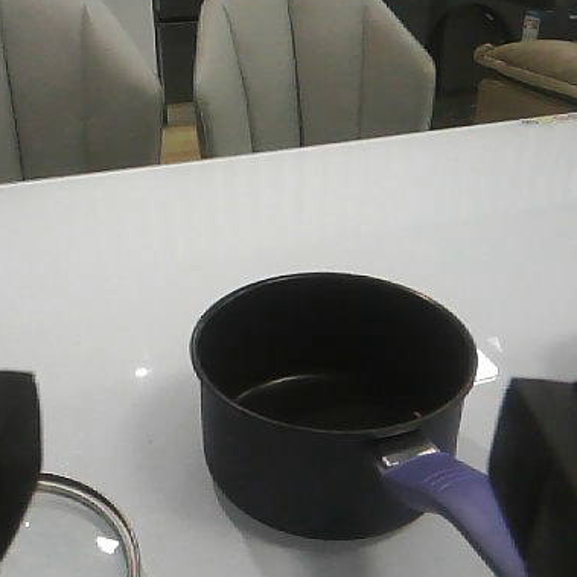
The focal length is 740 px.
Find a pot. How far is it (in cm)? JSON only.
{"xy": [335, 376], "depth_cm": 54.3}
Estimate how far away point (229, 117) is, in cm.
136.5
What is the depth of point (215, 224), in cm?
80.5
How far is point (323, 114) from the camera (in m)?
1.497
